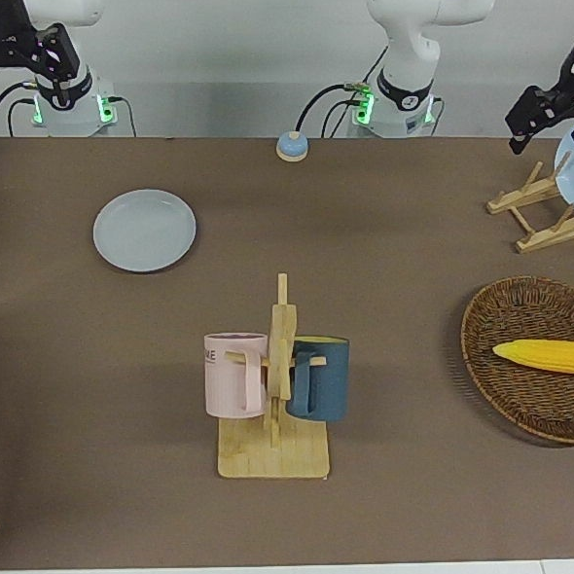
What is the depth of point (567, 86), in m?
0.686
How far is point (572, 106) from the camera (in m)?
0.708
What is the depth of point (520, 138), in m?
0.756
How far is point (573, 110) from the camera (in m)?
0.708
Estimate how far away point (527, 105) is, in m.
0.713
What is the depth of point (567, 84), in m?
0.685
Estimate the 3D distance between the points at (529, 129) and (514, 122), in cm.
2.2
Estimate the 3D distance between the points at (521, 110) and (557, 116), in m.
0.043
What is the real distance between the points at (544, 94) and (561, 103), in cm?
2.5
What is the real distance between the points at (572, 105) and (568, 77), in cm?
4.2
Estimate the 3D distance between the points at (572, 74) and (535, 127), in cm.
7.8
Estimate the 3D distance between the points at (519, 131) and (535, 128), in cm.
2.2
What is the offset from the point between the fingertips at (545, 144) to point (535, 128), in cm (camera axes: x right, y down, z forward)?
-4.2, -0.9, -5.9
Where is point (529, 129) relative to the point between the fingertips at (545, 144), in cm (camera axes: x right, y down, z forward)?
-4.7, -0.9, -5.5
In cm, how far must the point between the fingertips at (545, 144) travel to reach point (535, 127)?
7.3
